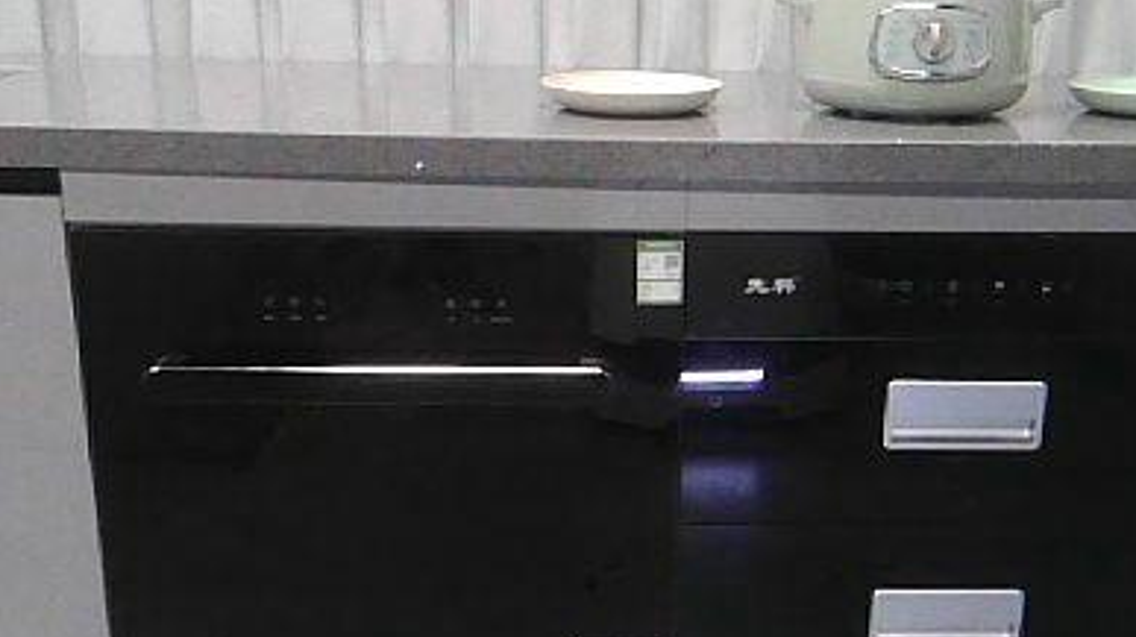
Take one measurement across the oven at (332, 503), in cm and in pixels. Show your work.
True span ≈ 56.7 cm
Endpoints: (98, 503), (673, 503)
Apparent span = 673 − 98 = 575 px
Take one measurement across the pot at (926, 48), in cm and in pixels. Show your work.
True span ≈ 22.8 cm
Endpoints: (802, 47), (1028, 50)
Apparent span = √((1028 − 802)² + (50 − 47)²) = 226 px
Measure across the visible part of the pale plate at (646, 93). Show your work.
True span ≈ 16.8 cm
Endpoints: (550, 93), (714, 93)
Apparent span = 714 − 550 = 164 px
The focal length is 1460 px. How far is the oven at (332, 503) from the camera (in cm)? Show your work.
Distance from the camera = focal length × true span / apparent span = 1460 × 56.7 / 575 = 144.0 cm
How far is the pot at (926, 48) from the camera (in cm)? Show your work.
Distance from the camera = focal length × true span / apparent span = 1460 × 22.8 / 226 = 147.3 cm
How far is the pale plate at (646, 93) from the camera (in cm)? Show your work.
Distance from the camera = focal length × true span / apparent span = 1460 × 16.8 / 164 = 149.6 cm
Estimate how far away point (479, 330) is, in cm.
141.3
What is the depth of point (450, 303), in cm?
140.3
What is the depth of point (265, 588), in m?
1.49
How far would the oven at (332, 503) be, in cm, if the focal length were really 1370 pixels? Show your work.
Distance from the camera = focal length × true span / apparent span = 1370 × 56.7 / 575 = 135.1 cm
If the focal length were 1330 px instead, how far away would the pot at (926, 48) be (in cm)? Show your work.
Distance from the camera = focal length × true span / apparent span = 1330 × 22.8 / 226 = 134.2 cm
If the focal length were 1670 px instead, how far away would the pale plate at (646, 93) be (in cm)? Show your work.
Distance from the camera = focal length × true span / apparent span = 1670 × 16.8 / 164 = 171.1 cm
